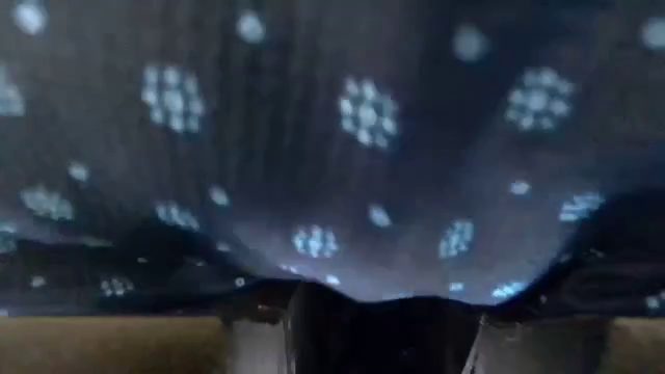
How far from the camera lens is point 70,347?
3.5 centimetres

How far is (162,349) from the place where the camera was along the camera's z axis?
0.036 metres

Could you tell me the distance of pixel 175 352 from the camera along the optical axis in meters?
0.036

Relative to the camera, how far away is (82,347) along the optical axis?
0.035 metres

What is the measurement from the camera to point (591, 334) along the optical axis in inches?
1.60
